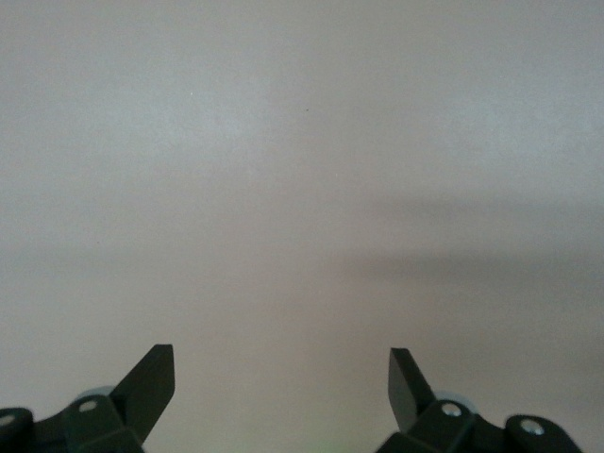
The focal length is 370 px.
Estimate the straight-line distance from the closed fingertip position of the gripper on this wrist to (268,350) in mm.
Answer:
450

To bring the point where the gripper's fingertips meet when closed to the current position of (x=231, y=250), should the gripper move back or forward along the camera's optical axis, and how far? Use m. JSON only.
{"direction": "forward", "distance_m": 0.398}

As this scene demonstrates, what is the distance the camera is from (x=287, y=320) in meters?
0.581

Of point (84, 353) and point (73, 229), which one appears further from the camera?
point (84, 353)

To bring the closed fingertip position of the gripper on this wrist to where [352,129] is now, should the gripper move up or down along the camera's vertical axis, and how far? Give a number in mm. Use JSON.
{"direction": "up", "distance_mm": 206}

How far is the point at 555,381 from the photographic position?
1.918ft

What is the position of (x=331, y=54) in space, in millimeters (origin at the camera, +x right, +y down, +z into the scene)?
(37, -244, 504)

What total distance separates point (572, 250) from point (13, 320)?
0.890 m

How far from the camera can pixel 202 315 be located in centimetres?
58.4

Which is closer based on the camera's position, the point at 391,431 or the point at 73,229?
the point at 73,229

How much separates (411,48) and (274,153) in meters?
0.239

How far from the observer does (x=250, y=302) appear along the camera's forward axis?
0.577 m

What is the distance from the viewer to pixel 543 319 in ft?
1.859

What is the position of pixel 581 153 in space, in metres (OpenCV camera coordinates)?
(0.396, -0.110, 0.518)

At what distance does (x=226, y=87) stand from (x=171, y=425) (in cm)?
56.1

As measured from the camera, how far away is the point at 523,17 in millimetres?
488

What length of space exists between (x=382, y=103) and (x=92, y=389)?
658 mm

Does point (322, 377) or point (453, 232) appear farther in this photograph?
point (322, 377)

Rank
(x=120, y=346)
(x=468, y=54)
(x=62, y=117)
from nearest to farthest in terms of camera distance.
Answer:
(x=468, y=54) → (x=62, y=117) → (x=120, y=346)

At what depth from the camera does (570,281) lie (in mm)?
554

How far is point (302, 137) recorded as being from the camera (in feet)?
1.729

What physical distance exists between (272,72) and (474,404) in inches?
23.96

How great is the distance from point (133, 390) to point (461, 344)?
0.570 metres

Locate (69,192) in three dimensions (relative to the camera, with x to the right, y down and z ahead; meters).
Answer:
(-0.359, -0.059, 0.553)

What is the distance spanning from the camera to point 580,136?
514 mm

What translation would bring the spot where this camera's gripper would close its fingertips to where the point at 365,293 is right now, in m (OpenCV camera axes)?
(0.104, 0.035, 0.404)

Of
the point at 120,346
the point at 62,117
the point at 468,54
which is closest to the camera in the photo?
the point at 468,54
